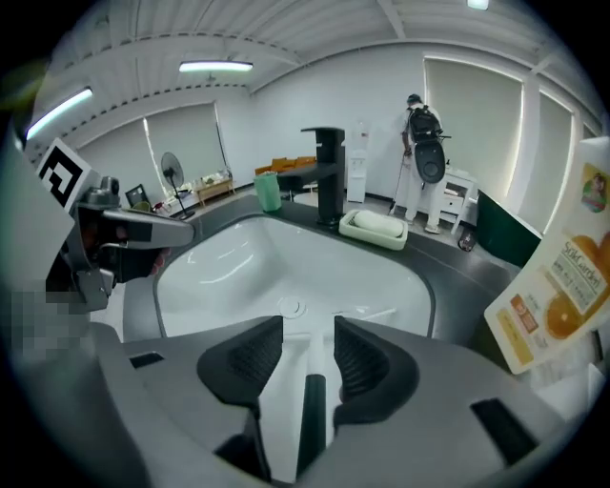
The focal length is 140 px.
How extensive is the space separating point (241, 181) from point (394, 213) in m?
4.22

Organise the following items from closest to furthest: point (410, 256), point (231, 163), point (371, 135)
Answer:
point (410, 256), point (371, 135), point (231, 163)

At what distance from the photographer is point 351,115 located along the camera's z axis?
204.1 centimetres

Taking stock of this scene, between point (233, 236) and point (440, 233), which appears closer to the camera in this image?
point (233, 236)

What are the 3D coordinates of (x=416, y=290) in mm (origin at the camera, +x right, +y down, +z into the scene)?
(164, 66, 185)

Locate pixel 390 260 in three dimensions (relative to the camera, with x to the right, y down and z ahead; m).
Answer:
(0.133, 0.023, 0.218)

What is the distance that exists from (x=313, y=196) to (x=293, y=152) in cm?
192.7

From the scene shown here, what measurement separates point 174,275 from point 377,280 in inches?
16.79

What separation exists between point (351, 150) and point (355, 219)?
8.013ft

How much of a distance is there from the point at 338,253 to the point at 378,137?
2.79 m

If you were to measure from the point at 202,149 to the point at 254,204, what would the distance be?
4.42 m

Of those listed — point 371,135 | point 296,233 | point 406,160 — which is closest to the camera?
point 296,233

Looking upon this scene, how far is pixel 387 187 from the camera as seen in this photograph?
92.79 inches

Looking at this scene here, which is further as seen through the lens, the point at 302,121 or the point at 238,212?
the point at 302,121

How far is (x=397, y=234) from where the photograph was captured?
0.738 ft

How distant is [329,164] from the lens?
0.22 meters

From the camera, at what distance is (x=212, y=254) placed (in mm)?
319

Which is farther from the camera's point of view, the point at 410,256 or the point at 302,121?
the point at 302,121

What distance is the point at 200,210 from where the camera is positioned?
9.869ft

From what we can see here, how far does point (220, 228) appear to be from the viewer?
0.36 metres

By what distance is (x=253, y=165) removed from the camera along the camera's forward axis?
4.02 m

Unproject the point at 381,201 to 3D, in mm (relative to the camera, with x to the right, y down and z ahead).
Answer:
(1360, -844, 2480)

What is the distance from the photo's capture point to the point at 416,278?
0.620 feet
